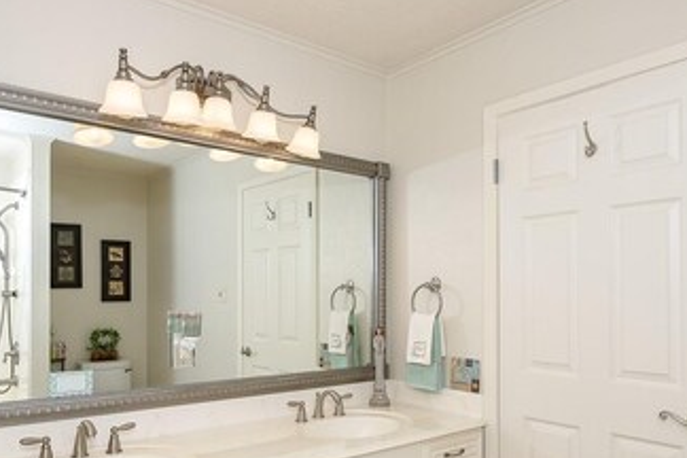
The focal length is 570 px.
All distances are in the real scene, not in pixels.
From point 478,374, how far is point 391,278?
66 centimetres

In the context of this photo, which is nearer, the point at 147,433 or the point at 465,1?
the point at 147,433

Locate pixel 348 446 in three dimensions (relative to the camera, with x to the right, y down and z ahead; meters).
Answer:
(0.02, 0.78, 1.95)

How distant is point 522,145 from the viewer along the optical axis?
242 cm

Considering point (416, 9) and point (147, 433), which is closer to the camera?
point (147, 433)

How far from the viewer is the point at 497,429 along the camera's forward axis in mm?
2380

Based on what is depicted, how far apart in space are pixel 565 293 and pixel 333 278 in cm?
102

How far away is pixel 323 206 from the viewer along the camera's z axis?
2697 mm

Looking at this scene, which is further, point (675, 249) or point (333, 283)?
point (333, 283)

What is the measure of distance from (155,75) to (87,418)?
1276 millimetres

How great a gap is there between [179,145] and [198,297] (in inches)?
23.6

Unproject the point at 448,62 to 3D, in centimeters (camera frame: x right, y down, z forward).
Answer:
(47, -75, 276)

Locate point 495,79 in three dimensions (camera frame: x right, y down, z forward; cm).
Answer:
(64, -62, 256)

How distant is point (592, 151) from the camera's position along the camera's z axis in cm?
218

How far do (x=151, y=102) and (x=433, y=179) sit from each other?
4.32ft

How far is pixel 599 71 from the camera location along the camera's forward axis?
7.25 feet

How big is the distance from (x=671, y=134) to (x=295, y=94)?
1480mm

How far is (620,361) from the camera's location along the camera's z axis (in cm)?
205

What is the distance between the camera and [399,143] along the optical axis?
297 cm

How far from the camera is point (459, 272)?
2610mm

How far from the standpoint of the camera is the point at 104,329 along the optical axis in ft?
6.48
